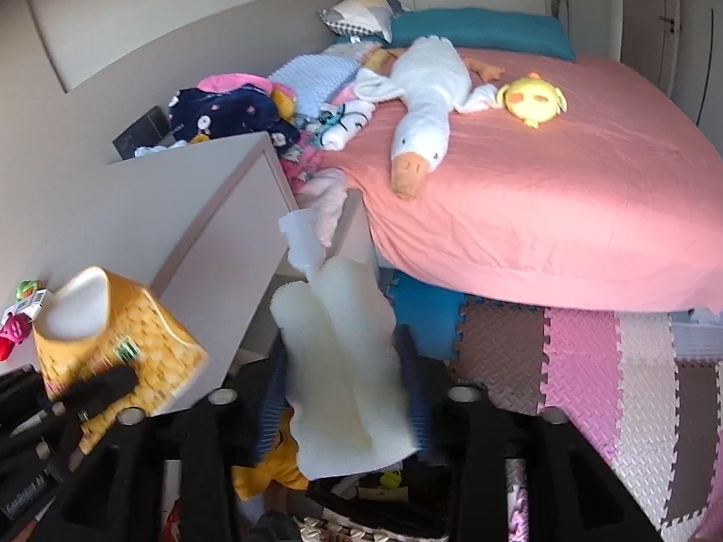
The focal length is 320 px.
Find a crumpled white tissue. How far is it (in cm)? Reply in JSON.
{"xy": [340, 353], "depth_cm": 10.8}
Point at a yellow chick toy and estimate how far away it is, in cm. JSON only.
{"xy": [533, 98], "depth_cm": 71.6}
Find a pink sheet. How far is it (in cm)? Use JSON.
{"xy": [577, 178], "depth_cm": 59.6}
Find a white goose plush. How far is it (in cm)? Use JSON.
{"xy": [422, 101], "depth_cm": 76.3}
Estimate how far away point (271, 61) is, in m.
1.08
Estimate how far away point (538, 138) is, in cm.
71.2
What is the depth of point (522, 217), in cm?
66.0
